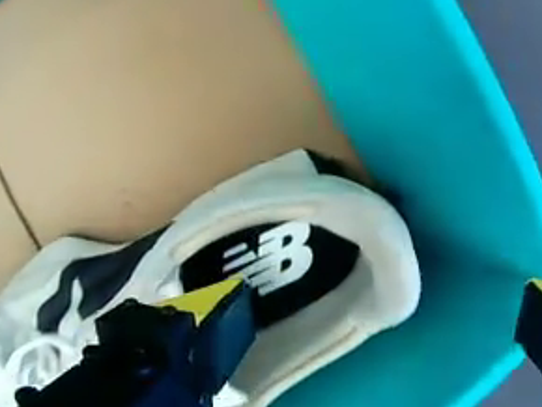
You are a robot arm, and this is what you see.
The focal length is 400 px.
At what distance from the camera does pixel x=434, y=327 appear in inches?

Pixel x=434, y=327 sits 6.3 inches from the camera.

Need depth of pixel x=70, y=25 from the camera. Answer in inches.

The depth of pixel x=70, y=25 is 8.1 inches.

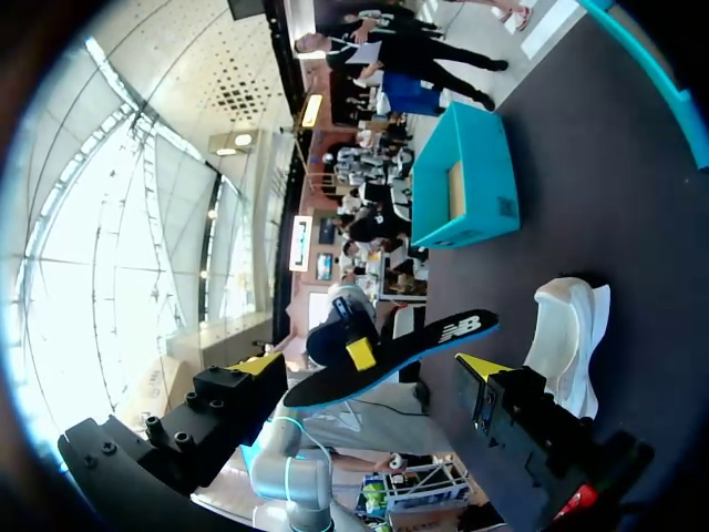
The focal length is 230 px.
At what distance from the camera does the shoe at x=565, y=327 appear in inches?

The shoe at x=565, y=327 sits 8.4 inches from the camera.

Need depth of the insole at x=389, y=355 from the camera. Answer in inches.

The depth of the insole at x=389, y=355 is 9.8 inches.

